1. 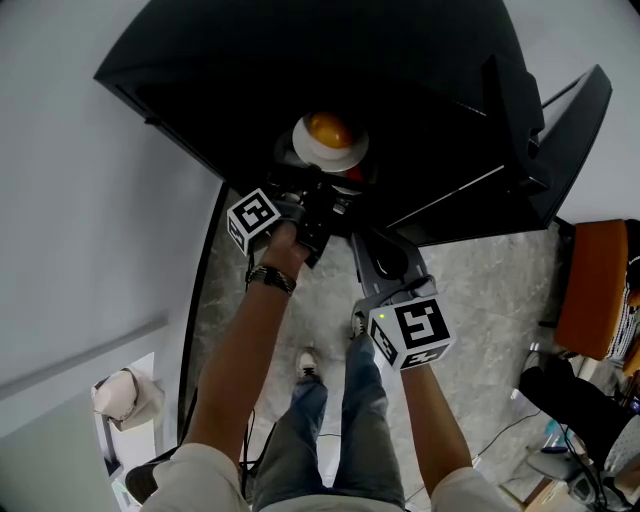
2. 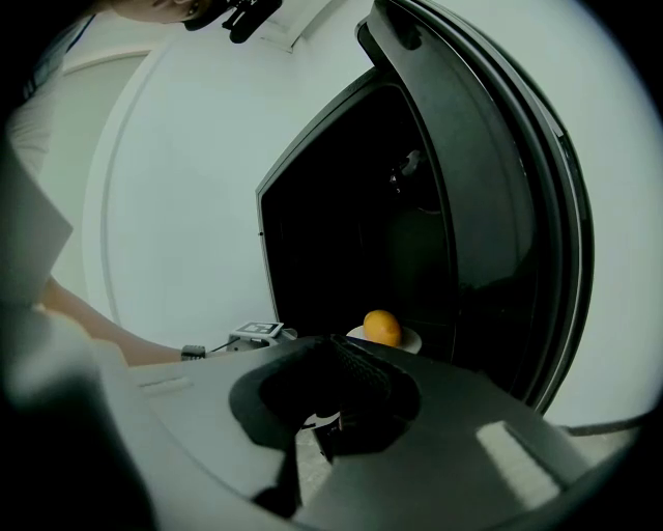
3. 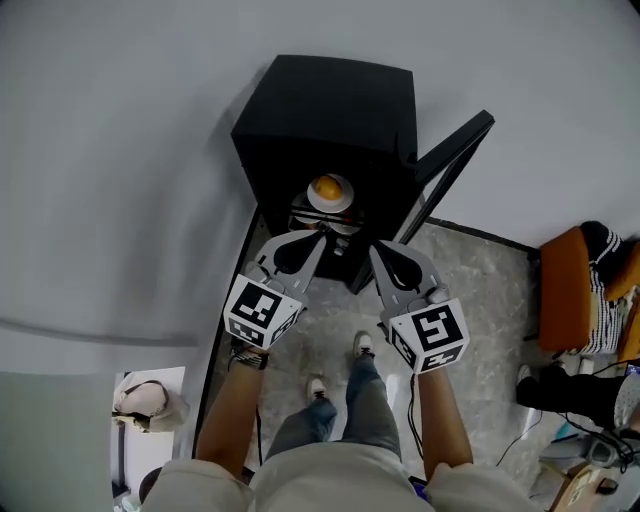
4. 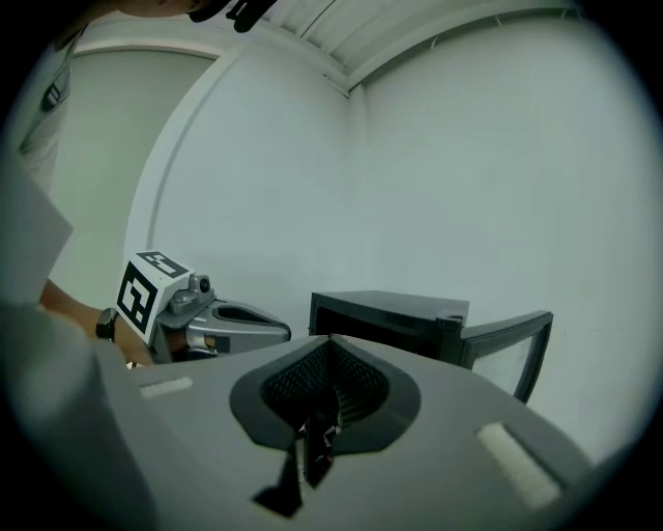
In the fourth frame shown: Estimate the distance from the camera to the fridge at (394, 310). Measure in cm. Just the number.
26.5
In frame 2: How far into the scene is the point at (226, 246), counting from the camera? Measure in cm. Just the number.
49.5
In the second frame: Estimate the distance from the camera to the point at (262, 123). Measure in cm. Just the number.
56.3
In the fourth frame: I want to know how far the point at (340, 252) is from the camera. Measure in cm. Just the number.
87.6
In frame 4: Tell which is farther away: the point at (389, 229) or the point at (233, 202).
point at (389, 229)
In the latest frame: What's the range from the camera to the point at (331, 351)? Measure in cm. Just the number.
9.9
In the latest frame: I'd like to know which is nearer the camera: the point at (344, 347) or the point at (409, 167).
point at (344, 347)
